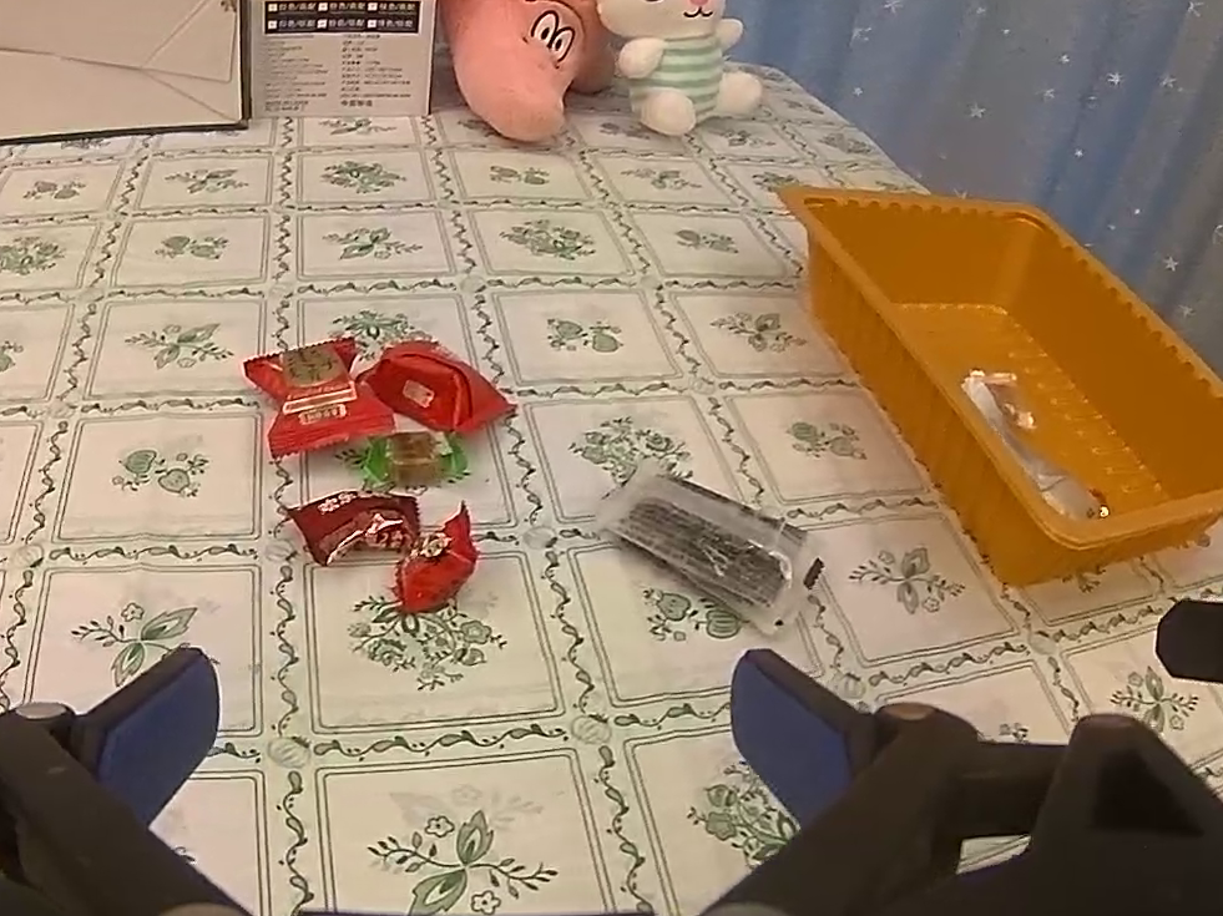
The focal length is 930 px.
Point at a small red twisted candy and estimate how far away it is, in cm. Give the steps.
Location: (439, 568)
Edge pixels: (399, 609), (473, 535)
Size in pixels = √((473 − 399)² + (609 − 535)²) = 105 px
Physical size ≈ 3.7 cm
Distance = focal length × physical size ÷ size in pixels = 930 × 3.7 ÷ 105 = 32.8 cm
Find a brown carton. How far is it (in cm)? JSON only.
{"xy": [344, 4], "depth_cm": 59.5}
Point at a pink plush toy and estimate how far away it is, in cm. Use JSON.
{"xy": [520, 21], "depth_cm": 62.5}
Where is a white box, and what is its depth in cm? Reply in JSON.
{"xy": [64, 55], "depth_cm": 55.5}
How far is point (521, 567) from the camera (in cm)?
35.0
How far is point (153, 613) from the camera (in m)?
0.316
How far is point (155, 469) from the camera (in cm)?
37.0
